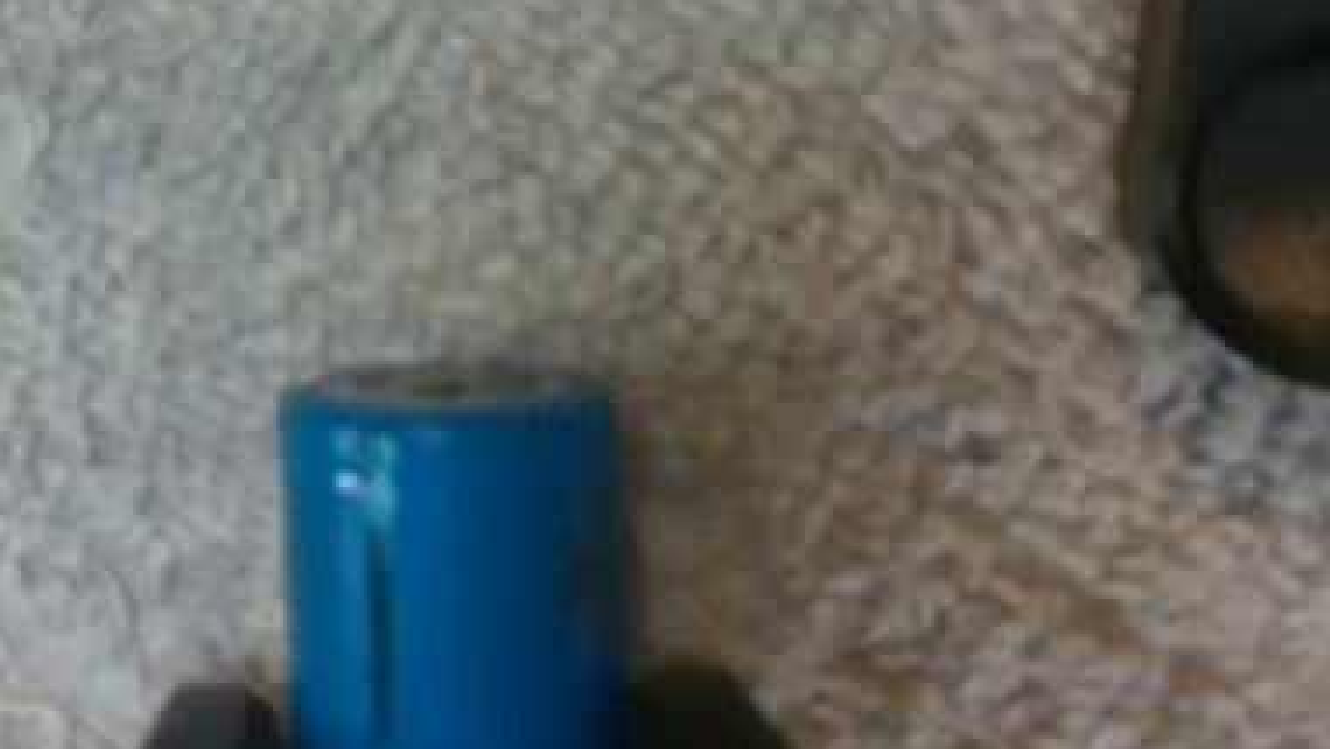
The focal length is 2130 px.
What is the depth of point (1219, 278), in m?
0.10
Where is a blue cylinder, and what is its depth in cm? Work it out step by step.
Pixel: (449, 491)
Edge pixels: (293, 686), (622, 674)
Size in the image = √((622 − 293)² + (686 − 674)²) = 329 px
Real size ≈ 1.4 cm
Distance from the camera = focal length × real size ÷ size in the image = 2130 × 1.4 ÷ 329 = 9.1 cm
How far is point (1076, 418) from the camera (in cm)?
11.2
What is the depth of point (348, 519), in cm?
8.9
